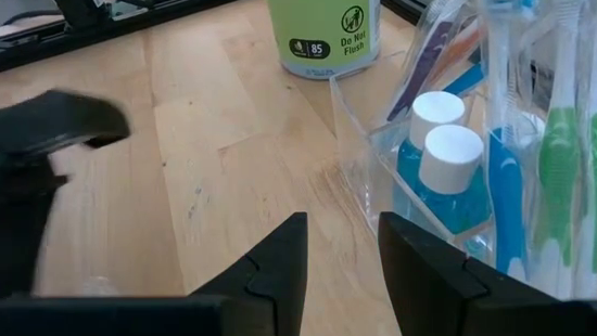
Which one is more in the foreground, the spot at x=548, y=158 or the spot at x=30, y=331? spot at x=30, y=331
Of the spot at x=402, y=314 and the spot at x=549, y=276, which sits deeper in the scene? spot at x=549, y=276
Find the distance between the spot at x=589, y=294 and the camera. [meters] 0.133
hey which is further back, the spot at x=269, y=270 or the spot at x=379, y=208 spot at x=379, y=208
distance the spot at x=379, y=208 and the spot at x=30, y=331
[meters] 0.212
The spot at x=269, y=270 from the spot at x=402, y=314, distance in meters? 0.040
In three-dimensional space, how far apart are the spot at x=549, y=276 and the spot at x=589, y=294 in meters? 0.017
